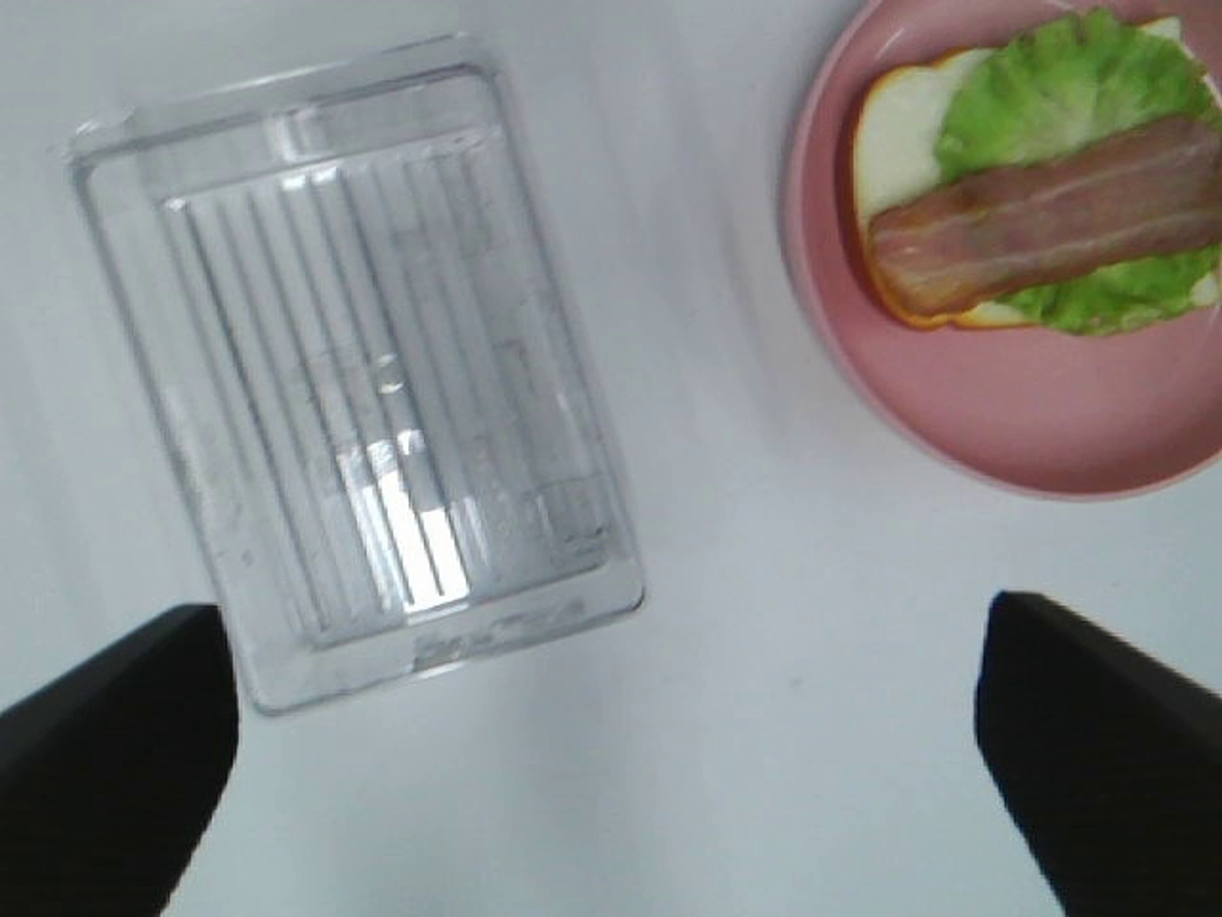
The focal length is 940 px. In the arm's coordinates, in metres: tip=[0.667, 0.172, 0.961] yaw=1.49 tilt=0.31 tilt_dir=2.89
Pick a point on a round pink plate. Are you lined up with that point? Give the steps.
Round pink plate: pixel (1037, 409)
Where the gripper would land: (558, 464)
Error right in the image ~ 0.184 m
Error up in the image ~ 0.024 m
Image right, in the arm's axes = (cos(yaw), sin(yaw)) = (cos(1.49), sin(1.49)) = (0.081, 0.997)
Image up, in the arm's axes = (-sin(yaw), cos(yaw)) = (-0.997, 0.081)
Move = error right * image right + error up * image up = 0.184 * (0.081, 0.997) + 0.024 * (-0.997, 0.081) = (-0.009, 0.185) m
New position = tip + move = (0.667, 0.172) + (-0.009, 0.185) = (0.658, 0.357) m
Distance to move = sqrt((-0.009)**2 + 0.185**2) = 0.185 m
Lined up (within 0.02 m)? 0.185 >= 0.02, so no
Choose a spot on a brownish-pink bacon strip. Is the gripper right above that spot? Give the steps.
Brownish-pink bacon strip: pixel (1003, 230)
Where the gripper would land: (558, 464)
Error right in the image ~ 0.153 m
Error up in the image ~ 0.087 m
Image right, in the arm's axes = (cos(yaw), sin(yaw)) = (cos(1.49), sin(1.49)) = (0.081, 0.997)
Image up, in the arm's axes = (-sin(yaw), cos(yaw)) = (-0.997, 0.081)
Move = error right * image right + error up * image up = 0.153 * (0.081, 0.997) + 0.087 * (-0.997, 0.081) = (-0.074, 0.160) m
New position = tip + move = (0.667, 0.172) + (-0.074, 0.160) = (0.593, 0.332) m
Distance to move = sqrt((-0.074)**2 + 0.160**2) = 0.176 m
Lined up (within 0.02 m)? 0.176 >= 0.02, so no
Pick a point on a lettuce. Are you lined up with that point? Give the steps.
Lettuce: pixel (1089, 77)
Where the gripper would land: (558, 464)
Error right in the image ~ 0.187 m
Error up in the image ~ 0.144 m
Image right, in the arm's axes = (cos(yaw), sin(yaw)) = (cos(1.49), sin(1.49)) = (0.081, 0.997)
Image up, in the arm's axes = (-sin(yaw), cos(yaw)) = (-0.997, 0.081)
Move = error right * image right + error up * image up = 0.187 * (0.081, 0.997) + 0.144 * (-0.997, 0.081) = (-0.128, 0.198) m
New position = tip + move = (0.667, 0.172) + (-0.128, 0.198) = (0.539, 0.370) m
Distance to move = sqrt((-0.128)**2 + 0.198**2) = 0.236 m
Lined up (within 0.02 m)? 0.236 >= 0.02, so no
